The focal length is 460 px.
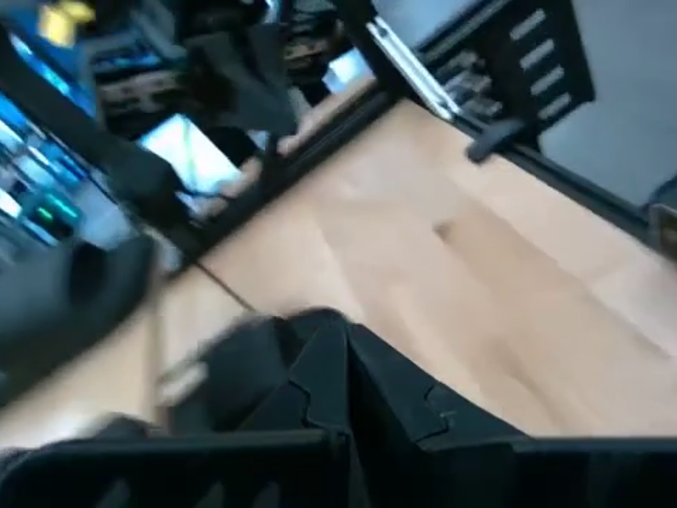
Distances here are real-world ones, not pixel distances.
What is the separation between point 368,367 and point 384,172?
1.586 feet

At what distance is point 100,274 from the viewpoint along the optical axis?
336 mm

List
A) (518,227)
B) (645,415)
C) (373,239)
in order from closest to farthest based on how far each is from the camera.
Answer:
(645,415), (518,227), (373,239)

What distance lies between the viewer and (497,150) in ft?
1.508

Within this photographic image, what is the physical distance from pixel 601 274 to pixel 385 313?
16.1cm

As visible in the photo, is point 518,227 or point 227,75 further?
point 518,227

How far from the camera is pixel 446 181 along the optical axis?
1.548 feet

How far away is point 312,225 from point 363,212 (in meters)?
0.073

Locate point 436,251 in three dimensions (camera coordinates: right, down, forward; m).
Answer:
(0.086, -0.002, 0.412)

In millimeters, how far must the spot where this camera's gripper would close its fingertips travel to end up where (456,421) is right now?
50

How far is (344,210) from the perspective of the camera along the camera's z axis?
0.539 metres

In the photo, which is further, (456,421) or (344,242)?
(344,242)

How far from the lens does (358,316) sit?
0.409 meters

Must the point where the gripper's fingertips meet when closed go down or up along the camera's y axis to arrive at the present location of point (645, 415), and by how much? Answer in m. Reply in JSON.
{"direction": "down", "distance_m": 0.063}

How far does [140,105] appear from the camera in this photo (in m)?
0.274

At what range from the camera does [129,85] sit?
262mm

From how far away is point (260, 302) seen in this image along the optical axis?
505 mm

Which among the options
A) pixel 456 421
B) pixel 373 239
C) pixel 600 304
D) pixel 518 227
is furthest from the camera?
pixel 373 239

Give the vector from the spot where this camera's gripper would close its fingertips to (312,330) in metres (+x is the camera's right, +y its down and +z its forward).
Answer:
(-0.025, 0.046, 0.284)

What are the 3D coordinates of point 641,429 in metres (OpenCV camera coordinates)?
(0.154, 0.090, 0.243)

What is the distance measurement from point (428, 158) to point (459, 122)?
6.3cm

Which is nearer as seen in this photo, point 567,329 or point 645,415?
point 645,415

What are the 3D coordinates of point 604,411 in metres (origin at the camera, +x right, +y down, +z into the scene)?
(0.144, 0.086, 0.258)

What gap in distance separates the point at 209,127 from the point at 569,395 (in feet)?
0.897

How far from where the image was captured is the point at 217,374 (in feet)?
1.185

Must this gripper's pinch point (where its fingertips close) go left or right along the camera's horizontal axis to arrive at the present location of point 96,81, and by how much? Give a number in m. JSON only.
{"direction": "left", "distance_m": 0.143}

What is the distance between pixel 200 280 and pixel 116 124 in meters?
0.366
